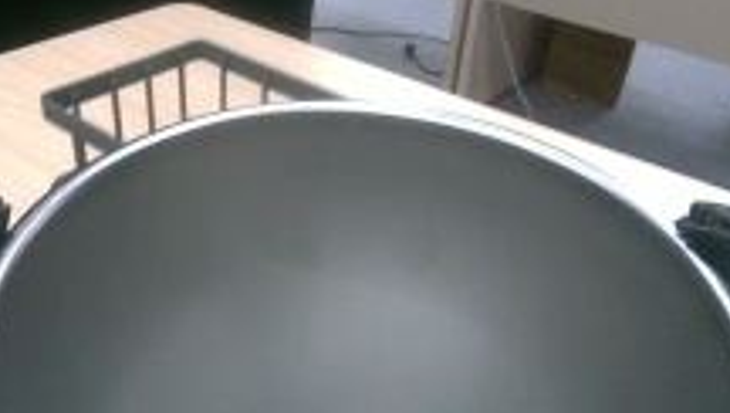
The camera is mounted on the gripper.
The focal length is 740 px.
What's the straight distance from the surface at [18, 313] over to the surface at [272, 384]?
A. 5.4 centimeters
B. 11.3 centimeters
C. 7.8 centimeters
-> A
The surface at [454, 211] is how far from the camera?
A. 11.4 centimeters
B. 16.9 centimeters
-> A
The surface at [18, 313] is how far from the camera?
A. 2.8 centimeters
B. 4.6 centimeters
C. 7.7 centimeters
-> C
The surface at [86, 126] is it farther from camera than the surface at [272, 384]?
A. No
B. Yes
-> B
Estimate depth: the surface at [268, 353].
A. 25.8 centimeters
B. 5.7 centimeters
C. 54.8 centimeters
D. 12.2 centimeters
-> D
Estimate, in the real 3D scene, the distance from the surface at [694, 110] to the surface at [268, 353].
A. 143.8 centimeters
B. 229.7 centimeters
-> B
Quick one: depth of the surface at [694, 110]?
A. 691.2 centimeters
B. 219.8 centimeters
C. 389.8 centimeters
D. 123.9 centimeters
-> B
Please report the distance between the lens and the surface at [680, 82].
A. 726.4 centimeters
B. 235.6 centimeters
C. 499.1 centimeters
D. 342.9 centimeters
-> B
